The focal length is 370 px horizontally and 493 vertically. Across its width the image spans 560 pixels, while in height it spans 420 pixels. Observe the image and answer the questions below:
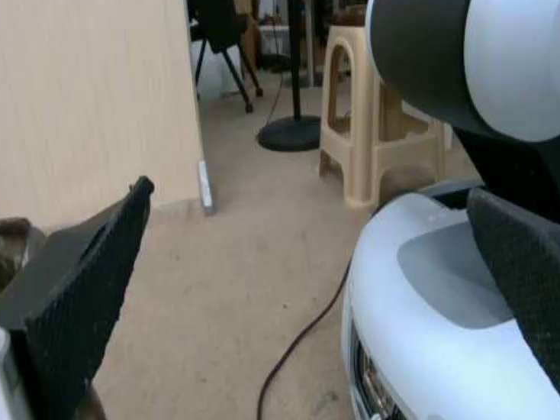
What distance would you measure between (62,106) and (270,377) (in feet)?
3.047

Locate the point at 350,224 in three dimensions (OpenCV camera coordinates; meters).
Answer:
(0.207, 0.031, 1.081)

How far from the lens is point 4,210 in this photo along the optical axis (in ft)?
3.857

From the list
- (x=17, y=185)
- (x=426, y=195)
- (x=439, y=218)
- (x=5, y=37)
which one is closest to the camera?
(x=439, y=218)

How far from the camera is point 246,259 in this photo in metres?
0.987

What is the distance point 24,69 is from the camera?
1.088 metres

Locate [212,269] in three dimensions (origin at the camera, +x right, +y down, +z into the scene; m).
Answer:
(-0.172, 0.115, 0.955)

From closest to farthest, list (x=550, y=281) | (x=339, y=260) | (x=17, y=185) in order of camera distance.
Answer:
(x=550, y=281) < (x=339, y=260) < (x=17, y=185)

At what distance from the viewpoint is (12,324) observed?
0.244ft

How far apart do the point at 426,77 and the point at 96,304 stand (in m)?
0.313

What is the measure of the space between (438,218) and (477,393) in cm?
24.6

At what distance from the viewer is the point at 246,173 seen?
1474 millimetres

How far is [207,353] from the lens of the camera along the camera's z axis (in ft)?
2.390

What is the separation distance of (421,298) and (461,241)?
4.49 inches

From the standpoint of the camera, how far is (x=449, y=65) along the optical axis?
29.6 cm

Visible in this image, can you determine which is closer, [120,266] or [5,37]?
[120,266]

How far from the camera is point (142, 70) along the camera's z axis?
116.2cm

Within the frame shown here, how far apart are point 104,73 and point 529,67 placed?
1165mm

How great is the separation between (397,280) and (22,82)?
45.82 inches

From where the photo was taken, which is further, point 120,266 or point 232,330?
point 232,330

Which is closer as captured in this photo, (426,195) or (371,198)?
(426,195)

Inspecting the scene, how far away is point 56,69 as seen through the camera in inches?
43.58

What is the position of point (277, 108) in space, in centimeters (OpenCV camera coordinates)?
(-1.4, -47.9, 232.0)
